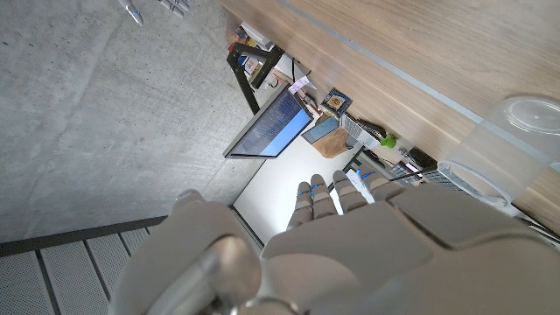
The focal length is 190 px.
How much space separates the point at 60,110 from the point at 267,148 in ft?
3.073

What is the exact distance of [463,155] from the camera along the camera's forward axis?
0.230 meters

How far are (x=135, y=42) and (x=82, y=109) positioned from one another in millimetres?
383

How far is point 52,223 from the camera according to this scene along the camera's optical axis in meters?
1.142

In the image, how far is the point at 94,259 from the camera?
1237 mm

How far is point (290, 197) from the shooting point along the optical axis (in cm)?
246.0

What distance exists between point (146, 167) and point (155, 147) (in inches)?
6.68

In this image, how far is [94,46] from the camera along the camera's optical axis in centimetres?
81.2

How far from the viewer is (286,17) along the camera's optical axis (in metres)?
0.475

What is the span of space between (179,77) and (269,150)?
669mm

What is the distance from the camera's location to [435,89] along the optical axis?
0.301 m

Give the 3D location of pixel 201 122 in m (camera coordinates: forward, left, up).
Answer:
(1.480, 0.605, 0.317)

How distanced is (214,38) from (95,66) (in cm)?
60.9

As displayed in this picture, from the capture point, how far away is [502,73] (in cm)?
20.6

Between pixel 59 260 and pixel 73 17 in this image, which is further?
pixel 59 260

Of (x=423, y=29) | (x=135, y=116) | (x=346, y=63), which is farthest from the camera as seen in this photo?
(x=135, y=116)

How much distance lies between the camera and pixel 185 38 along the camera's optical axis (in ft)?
3.467

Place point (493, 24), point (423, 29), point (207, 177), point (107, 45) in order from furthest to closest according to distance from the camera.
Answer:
point (207, 177), point (107, 45), point (423, 29), point (493, 24)

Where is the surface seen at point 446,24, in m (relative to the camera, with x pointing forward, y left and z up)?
(0.206, -0.176, 0.140)

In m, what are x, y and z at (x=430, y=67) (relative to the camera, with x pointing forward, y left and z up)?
(0.272, -0.211, 0.128)

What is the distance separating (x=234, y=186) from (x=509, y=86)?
8.188ft

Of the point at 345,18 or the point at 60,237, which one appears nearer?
the point at 345,18

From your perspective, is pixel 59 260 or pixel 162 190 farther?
pixel 162 190
